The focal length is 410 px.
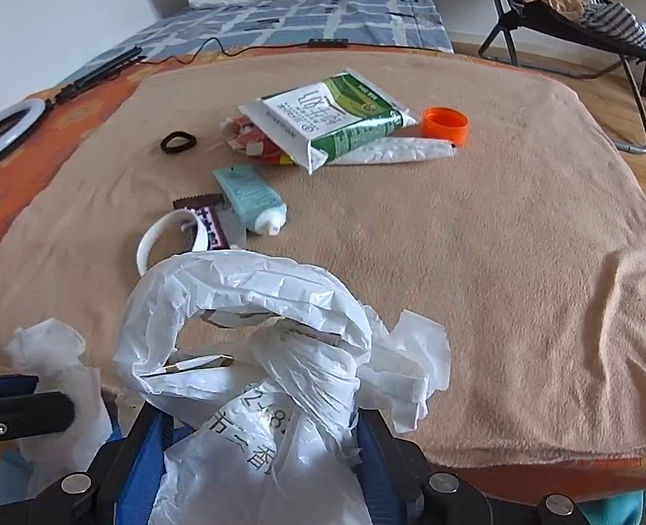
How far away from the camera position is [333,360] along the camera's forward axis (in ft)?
0.36

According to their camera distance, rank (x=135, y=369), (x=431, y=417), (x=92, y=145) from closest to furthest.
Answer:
(x=135, y=369) → (x=431, y=417) → (x=92, y=145)

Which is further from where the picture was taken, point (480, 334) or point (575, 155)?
point (575, 155)

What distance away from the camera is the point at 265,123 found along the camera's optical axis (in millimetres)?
320

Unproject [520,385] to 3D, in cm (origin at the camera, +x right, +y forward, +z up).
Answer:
(11.7, 21.1, -6.7)

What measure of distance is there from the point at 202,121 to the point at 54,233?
211mm

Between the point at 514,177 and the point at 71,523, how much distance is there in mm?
387

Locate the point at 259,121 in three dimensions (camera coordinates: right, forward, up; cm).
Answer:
(-4.9, 32.1, 11.7)

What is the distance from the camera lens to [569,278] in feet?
0.85

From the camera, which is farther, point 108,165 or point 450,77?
point 450,77

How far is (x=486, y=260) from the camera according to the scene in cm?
27.3

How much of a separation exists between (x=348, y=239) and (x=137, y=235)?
171 millimetres

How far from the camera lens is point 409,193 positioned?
0.32 meters

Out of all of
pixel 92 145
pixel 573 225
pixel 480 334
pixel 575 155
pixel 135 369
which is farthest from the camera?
pixel 92 145

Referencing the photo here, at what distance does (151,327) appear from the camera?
101 millimetres

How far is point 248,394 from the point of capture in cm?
10.3

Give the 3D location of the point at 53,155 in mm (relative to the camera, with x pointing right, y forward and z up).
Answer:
(-371, 471, 162)

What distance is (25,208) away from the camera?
14.32 inches

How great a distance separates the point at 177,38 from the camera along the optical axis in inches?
35.58

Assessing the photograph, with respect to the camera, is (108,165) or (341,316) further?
(108,165)

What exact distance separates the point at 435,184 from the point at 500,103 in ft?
0.72

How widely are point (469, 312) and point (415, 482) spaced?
0.611ft

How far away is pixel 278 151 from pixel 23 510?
33.5 centimetres
